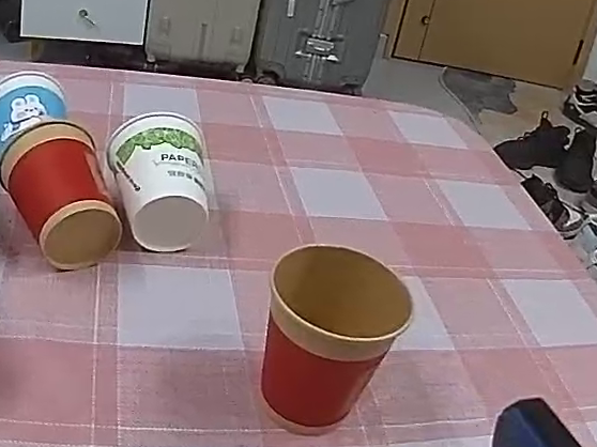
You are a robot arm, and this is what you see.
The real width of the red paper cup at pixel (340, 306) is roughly 0.061 metres.
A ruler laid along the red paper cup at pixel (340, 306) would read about 0.100 metres.
